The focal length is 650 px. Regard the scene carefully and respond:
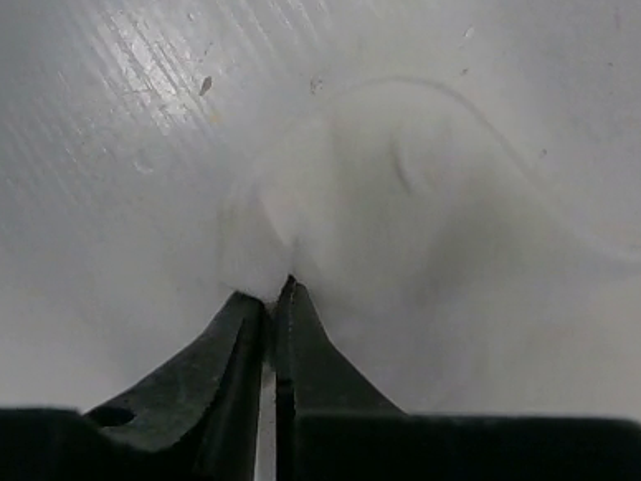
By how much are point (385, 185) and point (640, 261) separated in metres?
0.059

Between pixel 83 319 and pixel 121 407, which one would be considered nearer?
pixel 121 407

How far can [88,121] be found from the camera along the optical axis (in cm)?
14.5

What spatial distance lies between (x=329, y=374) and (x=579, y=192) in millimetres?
80

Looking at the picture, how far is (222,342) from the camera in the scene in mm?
105

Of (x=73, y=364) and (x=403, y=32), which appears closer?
(x=403, y=32)

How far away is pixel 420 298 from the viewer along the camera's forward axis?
0.151 meters

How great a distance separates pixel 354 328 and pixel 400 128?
48 mm

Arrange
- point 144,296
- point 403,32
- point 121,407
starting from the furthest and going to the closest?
point 144,296
point 403,32
point 121,407

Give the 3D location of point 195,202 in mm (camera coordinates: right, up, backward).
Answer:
(-29, 9, -149)

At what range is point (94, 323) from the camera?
0.159 metres

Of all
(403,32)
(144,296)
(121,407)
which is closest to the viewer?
(121,407)

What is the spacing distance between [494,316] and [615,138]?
47mm

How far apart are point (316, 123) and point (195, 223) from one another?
0.037m

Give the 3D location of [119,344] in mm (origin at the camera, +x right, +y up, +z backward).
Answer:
(-50, -26, -160)

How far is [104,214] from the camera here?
151mm

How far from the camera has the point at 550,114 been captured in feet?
0.455

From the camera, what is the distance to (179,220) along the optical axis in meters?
0.150

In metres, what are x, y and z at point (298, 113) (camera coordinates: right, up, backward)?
(-0.005, 0.028, -0.142)

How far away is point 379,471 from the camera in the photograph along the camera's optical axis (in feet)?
0.107

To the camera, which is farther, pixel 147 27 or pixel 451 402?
pixel 451 402

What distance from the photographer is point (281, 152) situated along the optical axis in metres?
0.144
